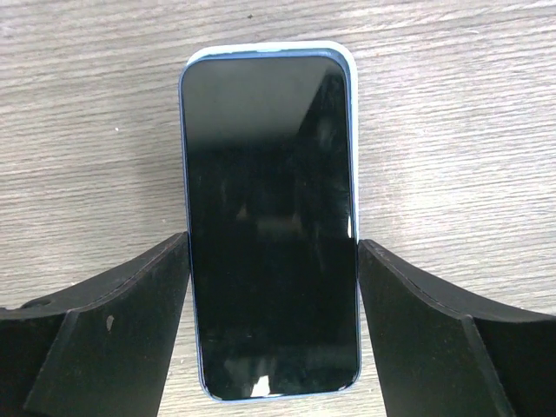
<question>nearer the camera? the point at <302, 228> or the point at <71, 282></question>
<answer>the point at <302, 228></answer>
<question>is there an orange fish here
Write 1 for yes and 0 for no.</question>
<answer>0</answer>
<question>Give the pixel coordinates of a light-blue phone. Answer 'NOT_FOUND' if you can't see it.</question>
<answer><270, 226></answer>
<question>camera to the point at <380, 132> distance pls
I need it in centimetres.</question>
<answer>16.1 centimetres</answer>
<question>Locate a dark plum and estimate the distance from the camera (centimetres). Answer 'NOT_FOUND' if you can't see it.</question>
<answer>NOT_FOUND</answer>
